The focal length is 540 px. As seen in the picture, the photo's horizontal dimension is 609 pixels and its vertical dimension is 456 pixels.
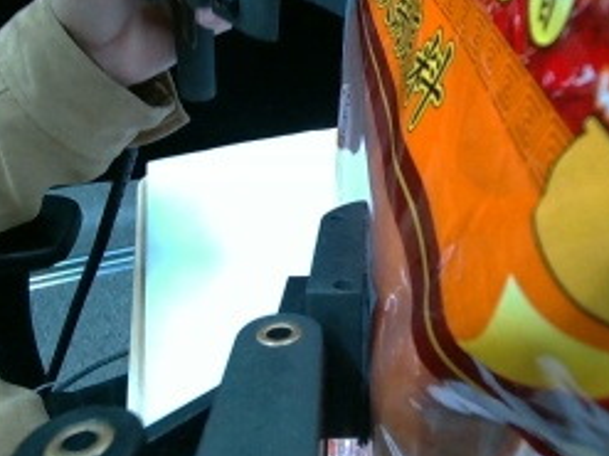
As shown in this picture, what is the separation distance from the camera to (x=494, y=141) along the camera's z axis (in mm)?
56

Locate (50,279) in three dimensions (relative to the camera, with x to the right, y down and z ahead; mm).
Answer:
(-650, 132, 1489)

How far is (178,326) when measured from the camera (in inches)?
16.42

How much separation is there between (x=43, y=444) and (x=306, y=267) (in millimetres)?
385

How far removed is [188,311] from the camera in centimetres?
42.7

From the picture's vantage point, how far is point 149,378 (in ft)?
1.270

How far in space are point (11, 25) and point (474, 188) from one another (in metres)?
0.403

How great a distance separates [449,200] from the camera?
0.210 ft

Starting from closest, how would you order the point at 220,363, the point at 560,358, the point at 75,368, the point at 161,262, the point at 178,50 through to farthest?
the point at 560,358 < the point at 178,50 < the point at 220,363 < the point at 161,262 < the point at 75,368

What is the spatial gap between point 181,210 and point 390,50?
453 millimetres

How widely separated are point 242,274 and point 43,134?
175 millimetres

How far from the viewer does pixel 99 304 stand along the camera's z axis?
55.53 inches

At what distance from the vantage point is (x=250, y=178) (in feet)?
1.801

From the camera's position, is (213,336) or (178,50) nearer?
(178,50)

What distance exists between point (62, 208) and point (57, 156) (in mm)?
122

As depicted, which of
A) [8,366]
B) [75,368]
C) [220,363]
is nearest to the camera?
[220,363]

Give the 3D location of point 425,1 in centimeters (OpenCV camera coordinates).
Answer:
(1.8, -3.4, 7.6)

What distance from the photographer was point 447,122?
0.067 meters

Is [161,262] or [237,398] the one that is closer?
[237,398]

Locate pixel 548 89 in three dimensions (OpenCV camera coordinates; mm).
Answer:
(24, -13, 49)

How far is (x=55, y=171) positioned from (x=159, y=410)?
189 millimetres

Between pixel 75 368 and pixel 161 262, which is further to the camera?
pixel 75 368

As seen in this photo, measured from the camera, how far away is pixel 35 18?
35.7cm
